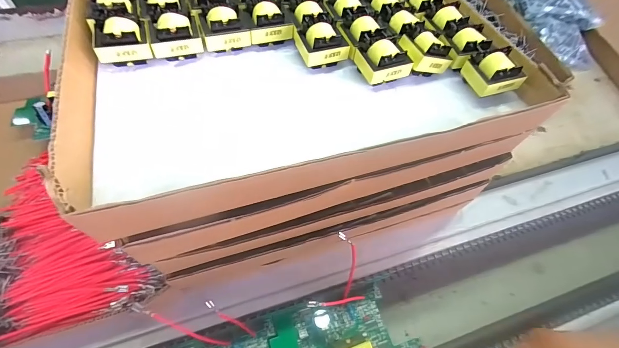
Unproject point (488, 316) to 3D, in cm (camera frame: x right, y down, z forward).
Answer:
(23.8, 18.9, 41.3)

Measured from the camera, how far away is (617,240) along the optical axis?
1.579 feet

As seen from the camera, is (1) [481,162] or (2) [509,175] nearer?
(1) [481,162]

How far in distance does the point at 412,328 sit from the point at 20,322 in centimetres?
40.1

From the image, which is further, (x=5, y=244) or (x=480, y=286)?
(x=480, y=286)

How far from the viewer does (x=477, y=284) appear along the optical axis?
16.94 inches

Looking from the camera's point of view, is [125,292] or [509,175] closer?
[125,292]

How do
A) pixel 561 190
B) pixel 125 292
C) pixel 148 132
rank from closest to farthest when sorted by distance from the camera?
pixel 148 132, pixel 125 292, pixel 561 190

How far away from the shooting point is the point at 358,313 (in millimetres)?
307

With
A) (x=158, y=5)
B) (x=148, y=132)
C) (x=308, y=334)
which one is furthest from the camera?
(x=308, y=334)

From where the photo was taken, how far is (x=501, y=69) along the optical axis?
22.0cm

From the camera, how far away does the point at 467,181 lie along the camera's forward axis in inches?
11.72

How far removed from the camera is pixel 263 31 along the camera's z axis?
0.244m

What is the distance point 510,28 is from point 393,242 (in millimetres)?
402

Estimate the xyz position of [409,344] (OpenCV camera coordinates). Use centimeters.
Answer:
(9.4, 16.2, 29.4)

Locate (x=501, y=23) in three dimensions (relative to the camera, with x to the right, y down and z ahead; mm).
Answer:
(303, -238, 491)

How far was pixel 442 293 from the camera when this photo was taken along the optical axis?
0.421m

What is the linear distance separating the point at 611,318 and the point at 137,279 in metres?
0.443

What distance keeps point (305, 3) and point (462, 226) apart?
0.284 meters

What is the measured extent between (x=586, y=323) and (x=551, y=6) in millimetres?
463

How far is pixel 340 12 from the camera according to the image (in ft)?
0.840

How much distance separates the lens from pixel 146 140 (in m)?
0.206

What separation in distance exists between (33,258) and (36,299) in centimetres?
3.5
